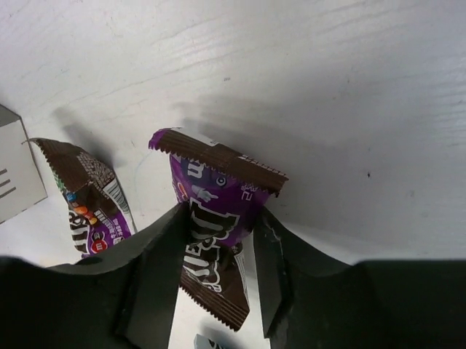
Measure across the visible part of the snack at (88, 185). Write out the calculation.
True size ≈ 3.5 cm
Edge pixels: (63, 196), (114, 175)
Size in the image = √((114 - 63)² + (196 - 175)²) = 55 px
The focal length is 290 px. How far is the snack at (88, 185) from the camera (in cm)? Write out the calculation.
Depth = focal length × true size / size in the image = 290 × 3.5 / 55 = 18.5 cm
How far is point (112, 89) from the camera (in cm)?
15.5
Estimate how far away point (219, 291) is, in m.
0.161
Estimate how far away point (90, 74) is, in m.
0.158
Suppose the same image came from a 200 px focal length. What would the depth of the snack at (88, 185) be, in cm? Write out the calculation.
Depth = focal length × true size / size in the image = 200 × 3.5 / 55 = 12.7 cm
